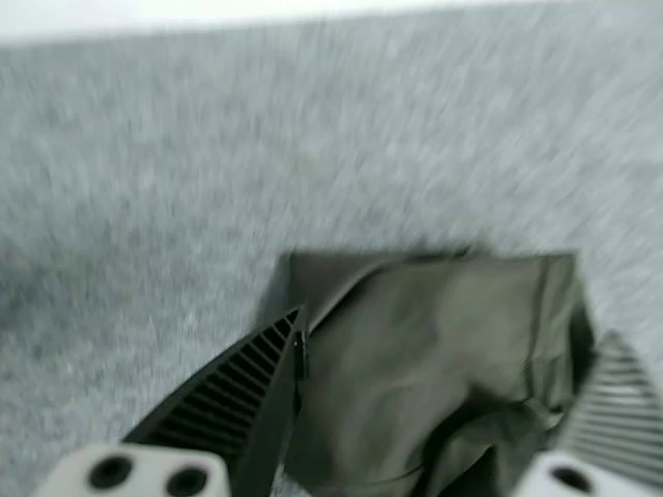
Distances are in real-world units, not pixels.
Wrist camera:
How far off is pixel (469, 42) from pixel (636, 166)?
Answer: 5.7 inches
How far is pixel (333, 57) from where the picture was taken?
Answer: 12.1 inches
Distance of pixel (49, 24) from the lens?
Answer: 11.0 inches
